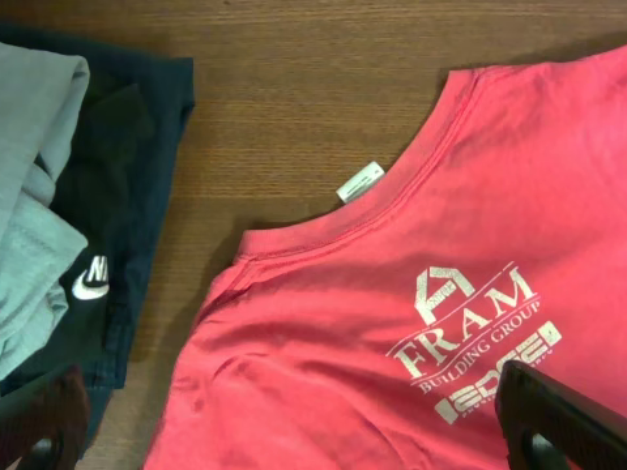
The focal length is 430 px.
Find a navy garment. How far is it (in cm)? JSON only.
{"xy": [161, 76], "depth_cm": 24.1}
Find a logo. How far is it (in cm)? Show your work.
Pixel: (86, 293)
Opposite edges: (90, 265), (90, 299)
Size in the image = 299 - 265 = 34 px
Physical size ≈ 1.9 cm
Distance from the camera = focal length * physical size / size in the image = 430 * 1.9 / 34 = 24.0 cm
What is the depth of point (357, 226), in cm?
28.1
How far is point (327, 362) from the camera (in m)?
0.276
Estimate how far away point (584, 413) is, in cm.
6.9
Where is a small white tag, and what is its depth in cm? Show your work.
Pixel: (362, 182)
Opposite edges: (341, 198), (379, 167)
Size in the image = sqrt((379 - 341)^2 + (198 - 167)^2) = 49 px
Physical size ≈ 3.3 cm
Distance from the camera = focal length * physical size / size in the image = 430 * 3.3 / 49 = 29.0 cm
